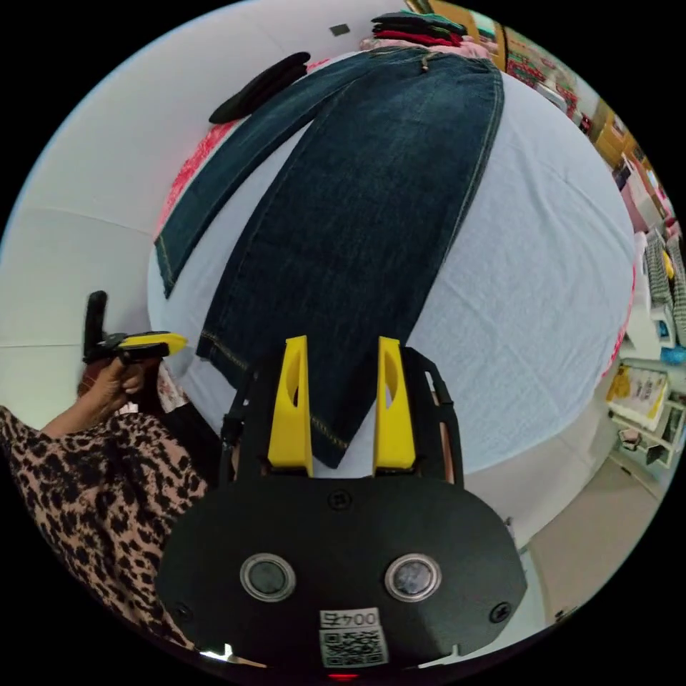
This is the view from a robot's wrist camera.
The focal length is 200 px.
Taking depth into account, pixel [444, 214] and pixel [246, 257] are 25.0 cm apart.
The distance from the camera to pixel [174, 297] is 31.5 cm.
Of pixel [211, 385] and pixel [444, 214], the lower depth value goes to pixel [444, 214].
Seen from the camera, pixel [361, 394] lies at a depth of 19.6 cm.
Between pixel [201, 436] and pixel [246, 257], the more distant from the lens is pixel [201, 436].
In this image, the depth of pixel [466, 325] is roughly 16.5 cm.
